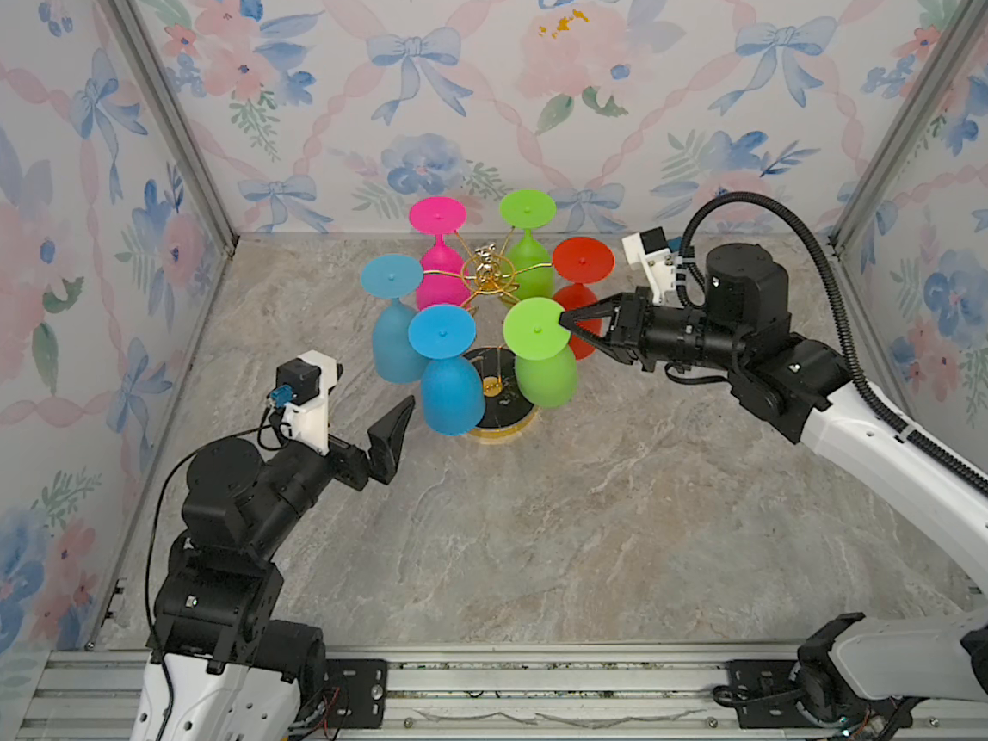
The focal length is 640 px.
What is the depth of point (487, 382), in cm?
100.6
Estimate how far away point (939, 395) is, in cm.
101.2
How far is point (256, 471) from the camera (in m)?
0.506
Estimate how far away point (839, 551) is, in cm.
86.8
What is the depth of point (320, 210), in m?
1.223
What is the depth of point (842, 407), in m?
0.522
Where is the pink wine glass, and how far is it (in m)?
(444, 278), 0.776 m
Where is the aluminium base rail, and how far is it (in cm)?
(589, 713), 75.1 cm
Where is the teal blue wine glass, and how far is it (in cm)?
(392, 277), 77.2 cm
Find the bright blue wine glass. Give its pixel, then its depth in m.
(453, 389), 0.774 m
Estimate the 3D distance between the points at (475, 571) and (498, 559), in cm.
3.4
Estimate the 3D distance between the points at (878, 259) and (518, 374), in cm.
79.6
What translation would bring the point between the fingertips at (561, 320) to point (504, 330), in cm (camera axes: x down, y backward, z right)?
1.2, -0.6, -6.3
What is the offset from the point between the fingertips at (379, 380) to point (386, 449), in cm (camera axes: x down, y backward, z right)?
5.5, 8.1, 2.1
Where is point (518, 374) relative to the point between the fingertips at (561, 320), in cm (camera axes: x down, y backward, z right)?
7.0, -9.5, -4.4
